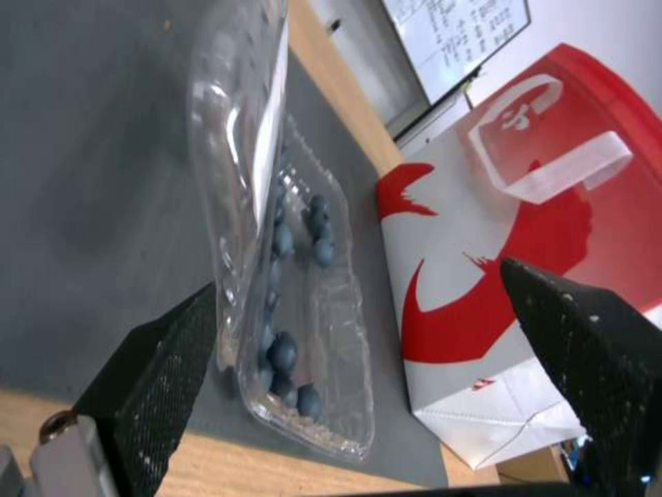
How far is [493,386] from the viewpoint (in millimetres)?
319

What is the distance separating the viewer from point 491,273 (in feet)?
1.14

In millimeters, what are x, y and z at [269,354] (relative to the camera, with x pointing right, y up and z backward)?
(-34, -43, -188)

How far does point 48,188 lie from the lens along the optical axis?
0.14 meters

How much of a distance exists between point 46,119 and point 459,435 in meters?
0.41

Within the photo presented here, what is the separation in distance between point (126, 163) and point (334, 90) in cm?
44.2

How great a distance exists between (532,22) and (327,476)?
3264 millimetres

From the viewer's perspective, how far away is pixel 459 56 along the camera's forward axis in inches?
112.69

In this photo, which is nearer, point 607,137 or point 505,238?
point 607,137

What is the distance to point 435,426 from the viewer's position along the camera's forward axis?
0.36 metres

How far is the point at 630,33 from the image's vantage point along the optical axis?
272.4 centimetres

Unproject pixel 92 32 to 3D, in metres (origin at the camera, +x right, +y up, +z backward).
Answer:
(-0.132, 0.092, -0.184)

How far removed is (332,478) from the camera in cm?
21.7

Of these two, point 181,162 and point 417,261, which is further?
point 417,261

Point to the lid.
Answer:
[235,159]

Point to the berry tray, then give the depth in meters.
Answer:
(311, 331), 0.249 meters

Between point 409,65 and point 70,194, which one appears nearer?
point 70,194

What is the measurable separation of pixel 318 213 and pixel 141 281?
15.4 centimetres

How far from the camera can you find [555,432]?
1.207 feet
